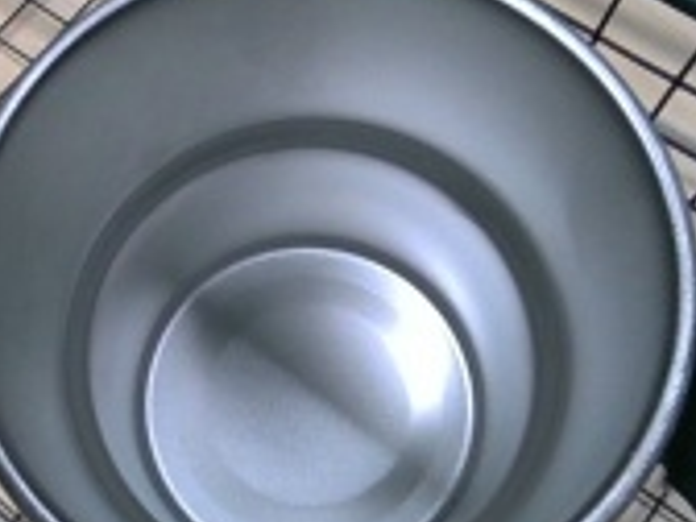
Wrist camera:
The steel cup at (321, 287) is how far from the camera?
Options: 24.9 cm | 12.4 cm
12.4 cm

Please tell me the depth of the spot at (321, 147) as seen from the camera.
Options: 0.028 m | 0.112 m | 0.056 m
0.112 m

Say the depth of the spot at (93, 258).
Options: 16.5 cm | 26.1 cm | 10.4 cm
10.4 cm

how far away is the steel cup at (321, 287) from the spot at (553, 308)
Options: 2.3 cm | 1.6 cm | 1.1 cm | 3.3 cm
3.3 cm

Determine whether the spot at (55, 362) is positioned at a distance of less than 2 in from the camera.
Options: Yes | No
No

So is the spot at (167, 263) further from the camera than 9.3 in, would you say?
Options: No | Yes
No

